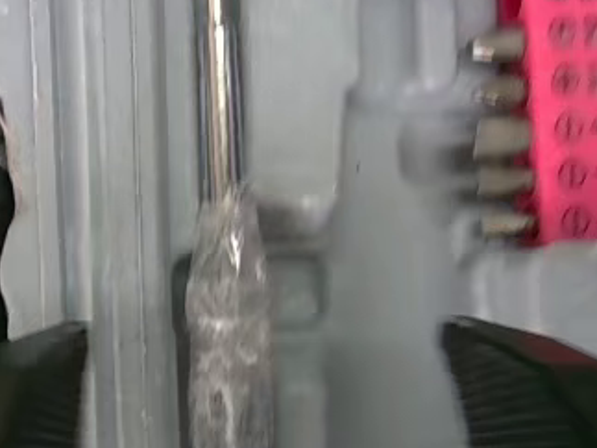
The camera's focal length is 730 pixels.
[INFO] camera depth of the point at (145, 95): 4.5 inches.
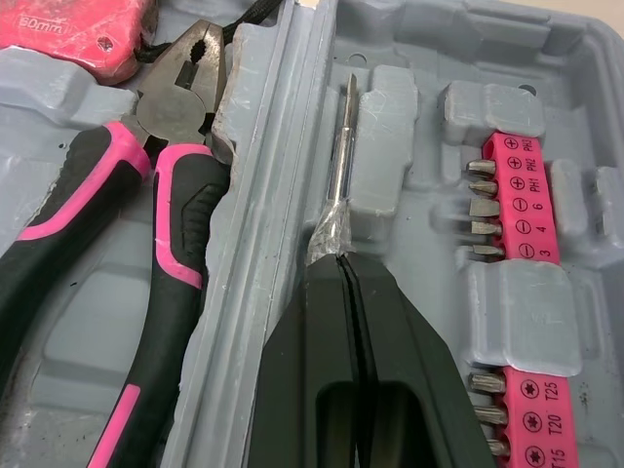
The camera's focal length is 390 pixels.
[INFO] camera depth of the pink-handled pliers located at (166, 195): 4.3 inches.
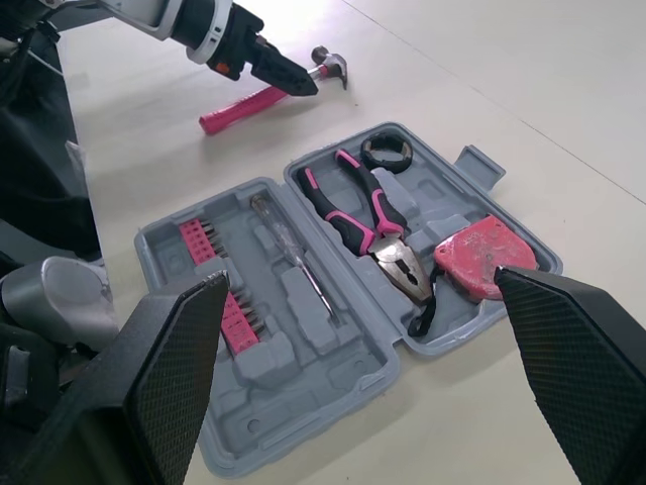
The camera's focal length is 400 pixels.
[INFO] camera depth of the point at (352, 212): 12.5 inches.
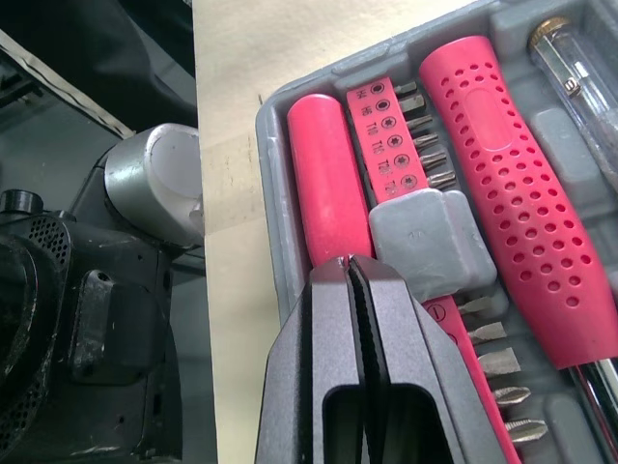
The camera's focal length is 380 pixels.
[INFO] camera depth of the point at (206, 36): 8.0 inches.
